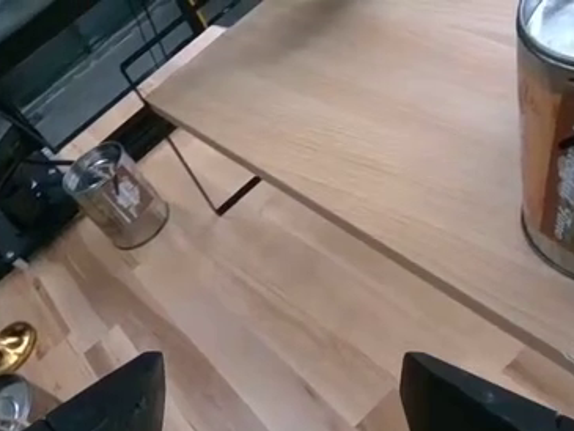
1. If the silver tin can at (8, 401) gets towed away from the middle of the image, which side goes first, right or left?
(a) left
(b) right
(a)
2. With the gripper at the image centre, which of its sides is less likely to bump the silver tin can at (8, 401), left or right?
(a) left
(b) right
(b)
